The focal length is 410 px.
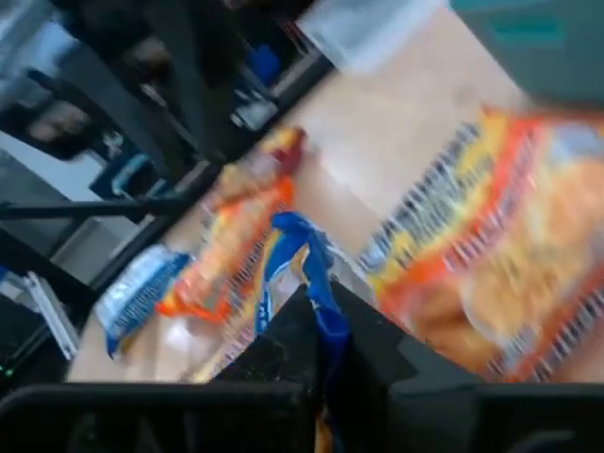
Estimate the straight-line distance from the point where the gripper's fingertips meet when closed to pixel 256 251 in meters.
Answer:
0.232

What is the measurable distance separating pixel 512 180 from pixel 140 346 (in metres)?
0.378

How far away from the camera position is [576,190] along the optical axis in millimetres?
155

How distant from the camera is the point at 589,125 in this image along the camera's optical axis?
171 millimetres

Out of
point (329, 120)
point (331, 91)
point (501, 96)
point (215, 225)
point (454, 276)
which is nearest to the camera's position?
point (454, 276)

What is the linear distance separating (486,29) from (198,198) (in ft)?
1.558

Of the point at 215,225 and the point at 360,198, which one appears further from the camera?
the point at 215,225

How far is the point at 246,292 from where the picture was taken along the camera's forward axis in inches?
12.75

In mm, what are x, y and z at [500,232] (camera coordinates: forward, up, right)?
(169, -2, 80)

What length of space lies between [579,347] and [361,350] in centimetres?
12.5

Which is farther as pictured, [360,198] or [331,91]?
[331,91]

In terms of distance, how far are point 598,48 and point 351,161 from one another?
205 millimetres

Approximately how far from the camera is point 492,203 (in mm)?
181

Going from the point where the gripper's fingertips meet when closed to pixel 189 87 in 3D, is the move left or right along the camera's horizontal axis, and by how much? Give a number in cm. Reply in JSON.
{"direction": "left", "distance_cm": 5.4}

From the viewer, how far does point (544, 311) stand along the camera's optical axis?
140 millimetres

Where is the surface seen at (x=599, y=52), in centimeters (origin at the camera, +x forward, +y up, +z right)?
(18.4, 7.5, 12.8)

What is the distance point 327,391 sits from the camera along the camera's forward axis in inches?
3.32

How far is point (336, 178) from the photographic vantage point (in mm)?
369

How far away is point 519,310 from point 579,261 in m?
0.025

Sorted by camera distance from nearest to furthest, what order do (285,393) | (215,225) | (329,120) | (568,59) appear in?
(285,393), (568,59), (215,225), (329,120)

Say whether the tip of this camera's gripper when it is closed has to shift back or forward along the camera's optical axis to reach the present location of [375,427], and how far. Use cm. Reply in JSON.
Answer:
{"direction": "back", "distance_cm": 4.6}

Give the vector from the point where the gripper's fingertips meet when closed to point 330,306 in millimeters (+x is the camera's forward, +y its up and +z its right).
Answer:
(-22, 2, 2)

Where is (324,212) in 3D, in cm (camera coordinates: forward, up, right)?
(34.4, 1.2, 1.8)

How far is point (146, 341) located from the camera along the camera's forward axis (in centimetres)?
41.1

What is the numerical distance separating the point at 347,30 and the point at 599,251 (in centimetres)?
40.8

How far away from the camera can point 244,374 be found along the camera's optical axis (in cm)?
5.9

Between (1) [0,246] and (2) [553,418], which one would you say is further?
(1) [0,246]
